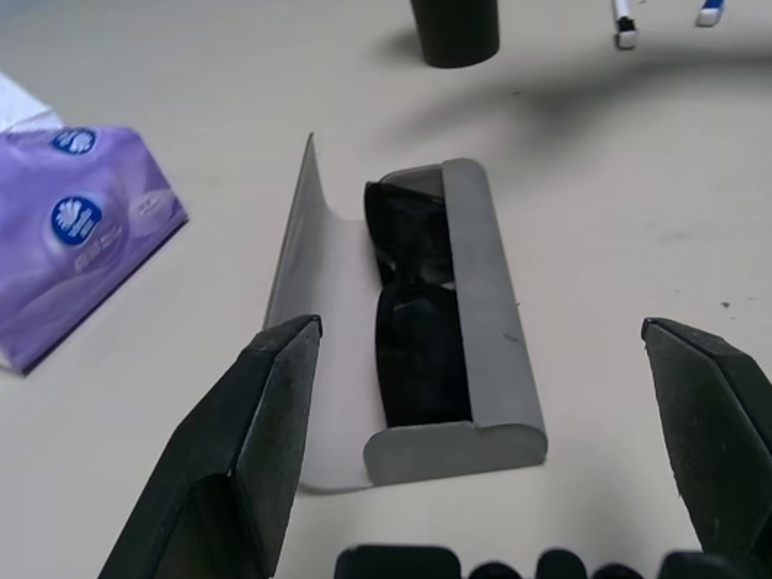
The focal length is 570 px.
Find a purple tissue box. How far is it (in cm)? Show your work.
Location: (67, 208)
Edges: (74, 128), (74, 325)
Apparent size = 325 − 128 = 197 px
Real size ≈ 9.9 cm
Distance from the camera = focal length × real size ÷ apparent size = 570 × 9.9 ÷ 197 = 28.6 cm
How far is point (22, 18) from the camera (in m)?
0.94
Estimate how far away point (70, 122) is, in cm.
50.3
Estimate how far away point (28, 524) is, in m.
0.20
